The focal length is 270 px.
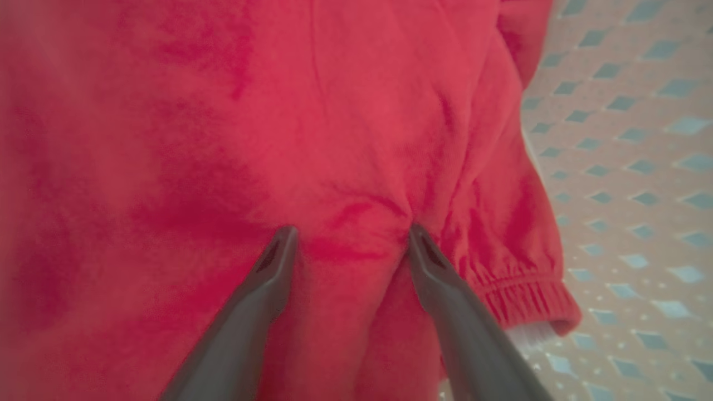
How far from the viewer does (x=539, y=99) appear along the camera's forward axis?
0.621 feet

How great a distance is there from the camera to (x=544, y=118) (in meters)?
0.186

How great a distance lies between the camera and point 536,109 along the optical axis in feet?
0.619
